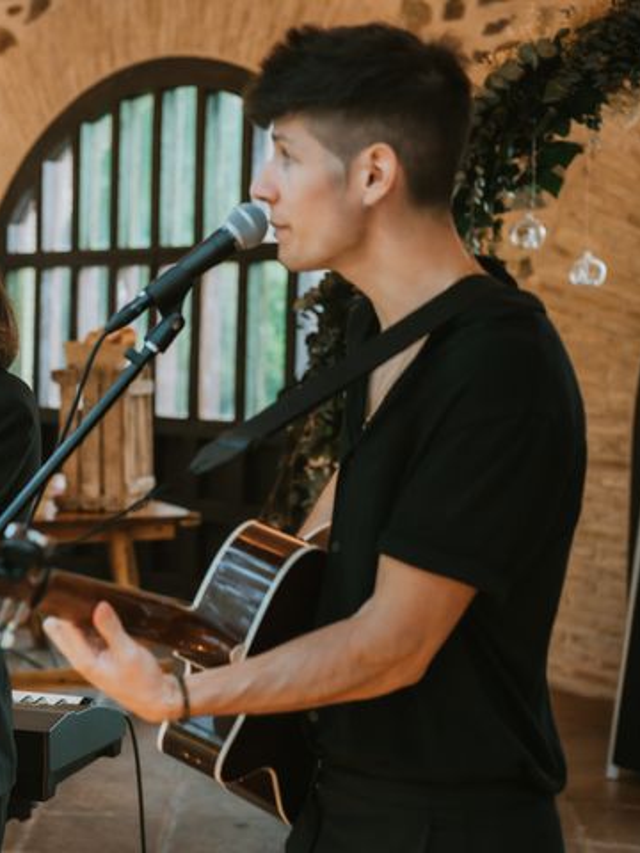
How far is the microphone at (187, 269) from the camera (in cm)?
157.3
